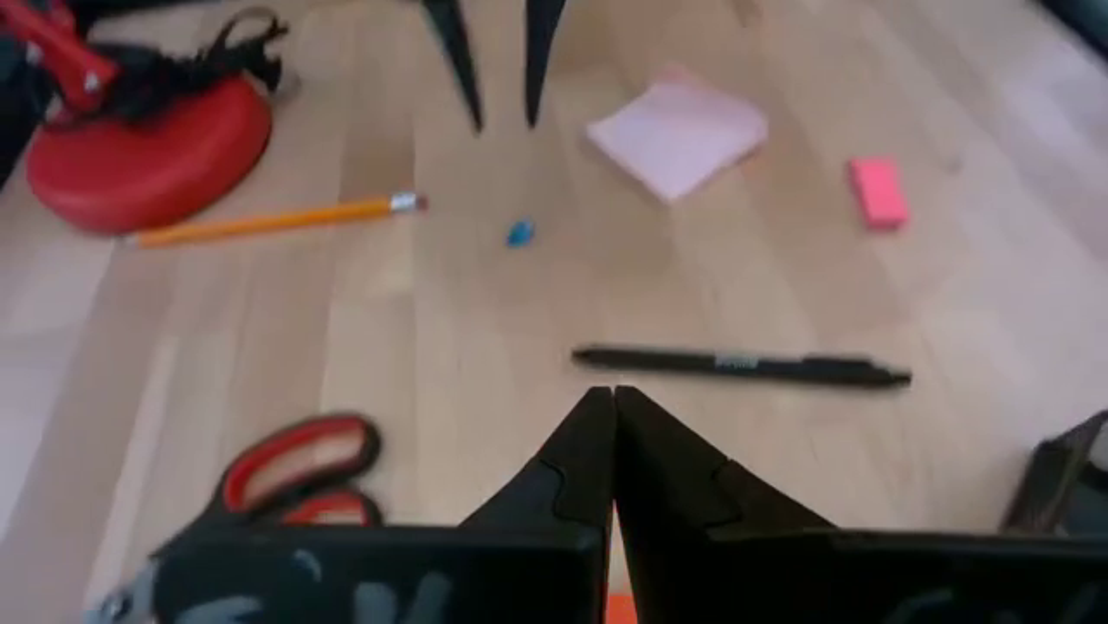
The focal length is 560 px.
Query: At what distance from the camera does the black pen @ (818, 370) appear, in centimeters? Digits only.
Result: 24.1
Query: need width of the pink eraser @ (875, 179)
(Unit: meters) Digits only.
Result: 0.022
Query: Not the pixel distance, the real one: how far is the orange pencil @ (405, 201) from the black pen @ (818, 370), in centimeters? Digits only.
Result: 23.7
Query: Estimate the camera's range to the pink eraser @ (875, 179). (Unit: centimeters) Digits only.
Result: 29.6
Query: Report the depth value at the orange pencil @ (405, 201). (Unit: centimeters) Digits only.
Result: 32.8
